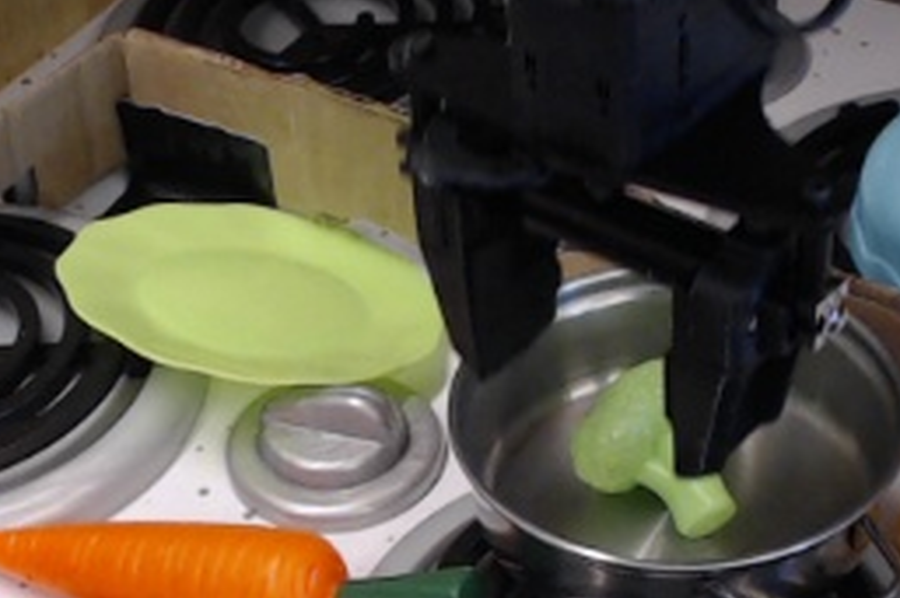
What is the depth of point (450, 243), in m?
0.419
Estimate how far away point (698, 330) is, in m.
0.385
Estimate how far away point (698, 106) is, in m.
0.386
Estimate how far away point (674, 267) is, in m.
0.394
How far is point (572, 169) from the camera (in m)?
0.384
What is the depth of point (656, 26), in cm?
36.4
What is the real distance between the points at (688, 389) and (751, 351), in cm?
1.6
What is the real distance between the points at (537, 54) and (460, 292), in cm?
6.4
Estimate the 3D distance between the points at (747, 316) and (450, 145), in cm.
7.2
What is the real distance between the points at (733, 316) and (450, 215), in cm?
6.6
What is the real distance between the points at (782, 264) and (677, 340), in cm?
2.4
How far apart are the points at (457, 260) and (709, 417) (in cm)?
6.2
